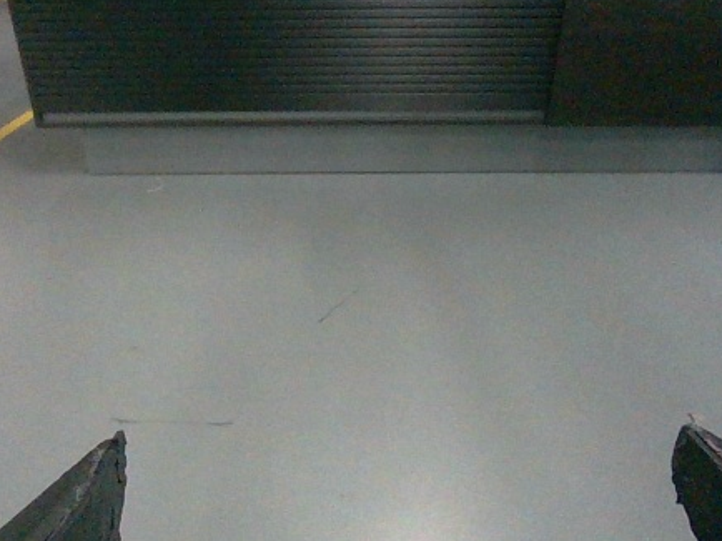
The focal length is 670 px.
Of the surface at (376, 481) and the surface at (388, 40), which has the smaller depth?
The surface at (376, 481).
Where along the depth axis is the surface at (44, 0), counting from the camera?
Approximately 1.53 m.
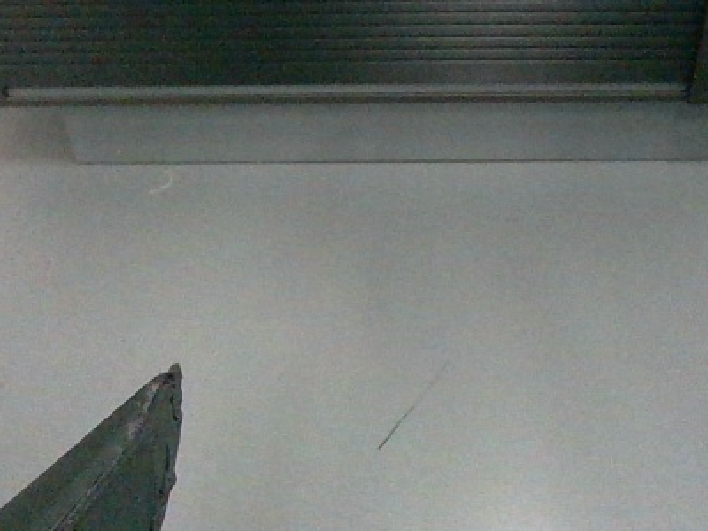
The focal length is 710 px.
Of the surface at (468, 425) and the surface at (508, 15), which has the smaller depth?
The surface at (468, 425).
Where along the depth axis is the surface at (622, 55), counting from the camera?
Approximately 1.23 m.
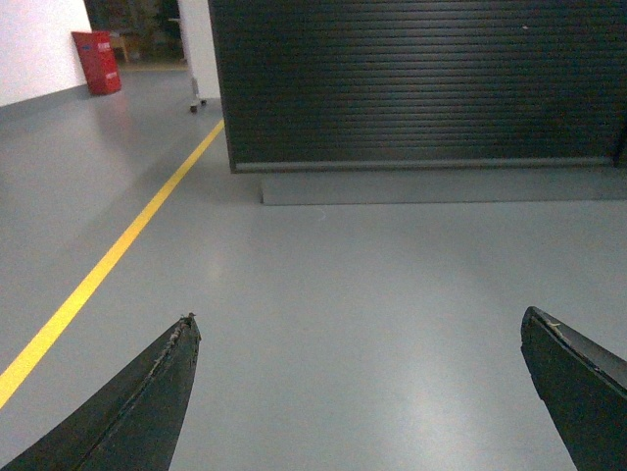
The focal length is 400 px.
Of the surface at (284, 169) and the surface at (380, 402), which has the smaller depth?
The surface at (380, 402).
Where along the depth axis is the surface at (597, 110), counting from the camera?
Approximately 1.25 m.
